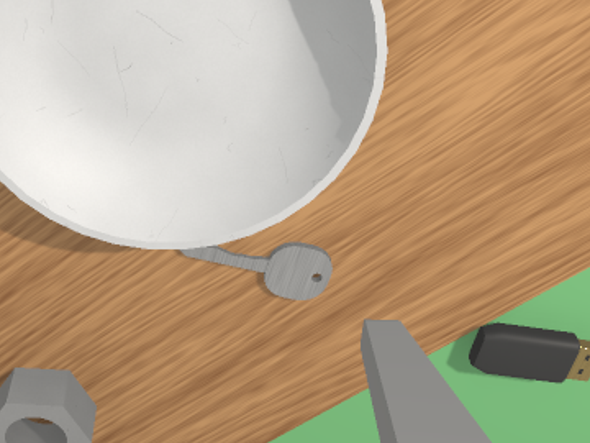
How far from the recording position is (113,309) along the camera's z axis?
0.35 meters

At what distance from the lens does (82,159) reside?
0.992 ft

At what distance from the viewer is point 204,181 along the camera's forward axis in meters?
0.31

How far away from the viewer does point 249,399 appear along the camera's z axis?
383 millimetres

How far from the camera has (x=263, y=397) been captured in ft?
1.26

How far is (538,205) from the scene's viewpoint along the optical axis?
13.38 inches

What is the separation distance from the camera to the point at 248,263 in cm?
34.1

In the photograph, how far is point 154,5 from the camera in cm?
28.1
